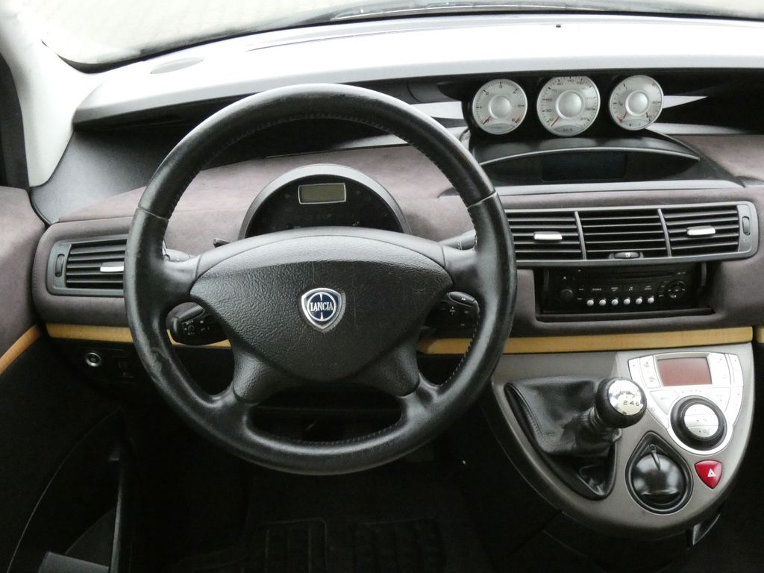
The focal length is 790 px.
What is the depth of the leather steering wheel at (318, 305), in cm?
80.4
